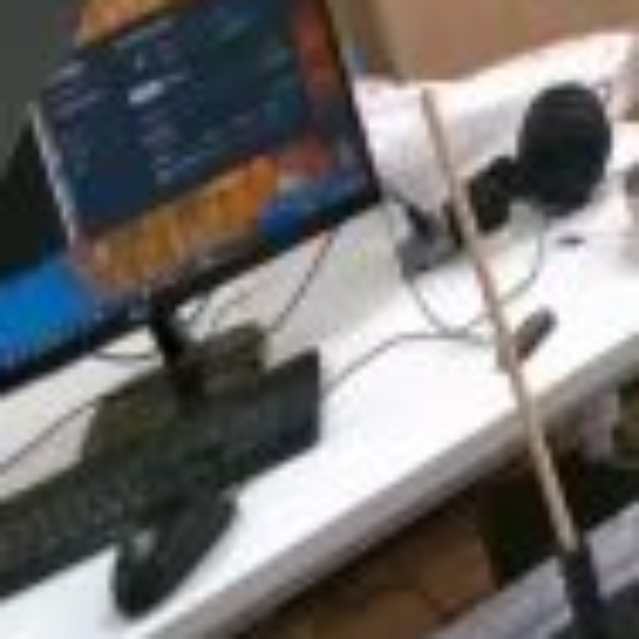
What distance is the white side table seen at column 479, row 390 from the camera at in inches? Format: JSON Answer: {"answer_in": 29.9}
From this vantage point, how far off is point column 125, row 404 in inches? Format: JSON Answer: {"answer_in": 43.7}
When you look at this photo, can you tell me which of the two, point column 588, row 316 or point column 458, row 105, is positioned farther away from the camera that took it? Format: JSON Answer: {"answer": "point column 458, row 105"}
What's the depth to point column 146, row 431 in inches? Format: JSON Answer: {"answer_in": 38.8}
